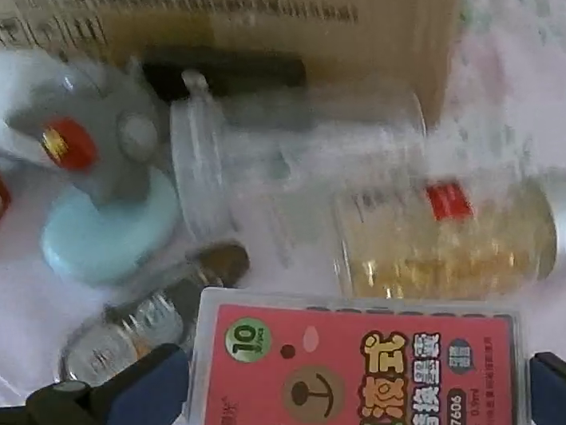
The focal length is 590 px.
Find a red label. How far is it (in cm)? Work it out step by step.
Position in the image: (376, 397)
Endpoints: (206, 391), (514, 404)
Size in pixels = √((514 − 206)² + (404 − 391)²) = 308 px
Physical size ≈ 7.1 cm
Distance = focal length × physical size ÷ size in pixels = 590 × 7.1 ÷ 308 = 13.6 cm
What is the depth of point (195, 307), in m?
0.206
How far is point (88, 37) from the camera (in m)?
0.243
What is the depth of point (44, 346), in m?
0.203
